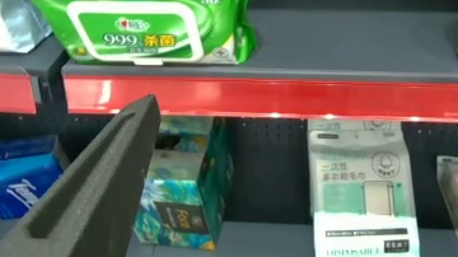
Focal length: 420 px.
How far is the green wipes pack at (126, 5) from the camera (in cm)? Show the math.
True size ≈ 18.1 cm
Edges: (40, 7), (246, 4)
Size in pixels = √((246 - 40)² + (7 - 4)²) = 206 px
Depth = focal length · true size / size in pixels = 420 · 18.1 / 206 = 36.9 cm
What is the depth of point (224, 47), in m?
0.408
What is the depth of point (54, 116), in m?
0.741
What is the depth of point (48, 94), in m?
0.427
